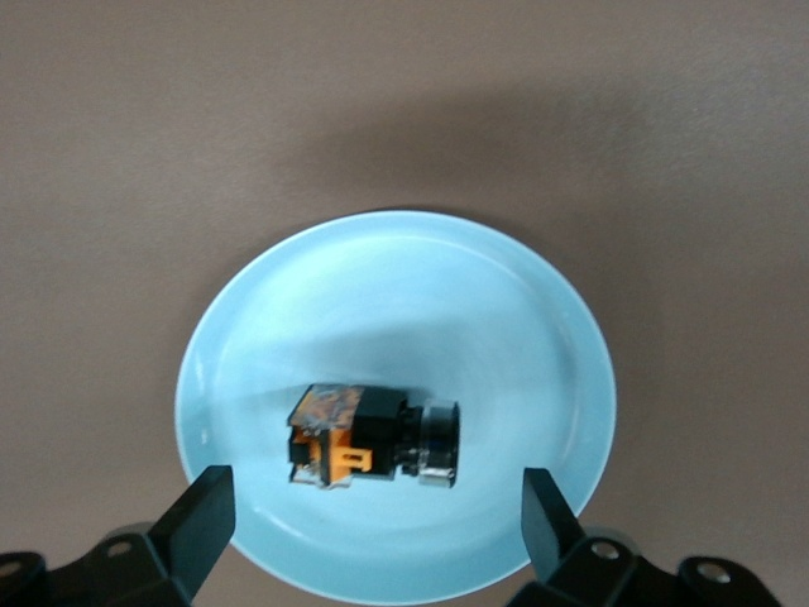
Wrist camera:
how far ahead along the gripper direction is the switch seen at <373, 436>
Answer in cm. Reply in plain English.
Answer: 2.3 cm forward.
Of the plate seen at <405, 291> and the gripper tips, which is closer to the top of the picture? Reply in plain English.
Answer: The plate seen at <405, 291> is closer to the top edge than the gripper tips.
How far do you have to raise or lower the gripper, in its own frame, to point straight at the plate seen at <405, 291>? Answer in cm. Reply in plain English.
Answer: That's 6.6 cm up, gripper frame.
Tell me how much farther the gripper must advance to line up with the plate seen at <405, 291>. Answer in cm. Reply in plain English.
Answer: Roughly 4.7 cm.
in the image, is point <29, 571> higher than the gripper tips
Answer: No.
